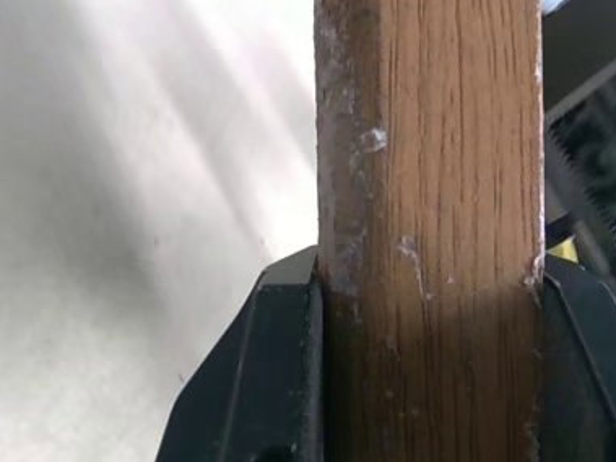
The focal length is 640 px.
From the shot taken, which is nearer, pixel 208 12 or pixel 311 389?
pixel 311 389

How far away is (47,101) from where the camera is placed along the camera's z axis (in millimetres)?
235

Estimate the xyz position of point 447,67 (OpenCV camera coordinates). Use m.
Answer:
(0.017, -0.020, 0.076)

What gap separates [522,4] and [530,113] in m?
0.014

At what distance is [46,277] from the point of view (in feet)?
0.673

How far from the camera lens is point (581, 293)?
0.239 feet

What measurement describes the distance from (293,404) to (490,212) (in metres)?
0.032

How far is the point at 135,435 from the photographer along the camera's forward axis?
208mm

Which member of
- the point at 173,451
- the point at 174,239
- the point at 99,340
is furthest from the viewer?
the point at 174,239

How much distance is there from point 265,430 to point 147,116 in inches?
9.31

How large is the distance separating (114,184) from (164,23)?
10.9cm

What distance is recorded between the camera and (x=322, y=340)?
0.077 metres

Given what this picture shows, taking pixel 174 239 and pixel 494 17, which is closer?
pixel 494 17

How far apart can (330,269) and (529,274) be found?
0.024 metres

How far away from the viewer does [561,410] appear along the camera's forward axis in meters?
0.068

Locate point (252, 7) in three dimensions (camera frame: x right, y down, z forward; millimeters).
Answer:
(-34, -142, 410)

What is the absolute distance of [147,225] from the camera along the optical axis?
252 millimetres

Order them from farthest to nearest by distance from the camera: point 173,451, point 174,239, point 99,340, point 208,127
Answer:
point 208,127 → point 174,239 → point 99,340 → point 173,451

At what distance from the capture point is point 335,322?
0.079m

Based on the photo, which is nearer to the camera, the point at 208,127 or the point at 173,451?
the point at 173,451

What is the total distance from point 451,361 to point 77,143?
0.197m

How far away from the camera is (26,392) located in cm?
18.5

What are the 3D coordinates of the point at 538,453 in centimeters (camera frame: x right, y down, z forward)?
(2.8, 2.7, 7.5)
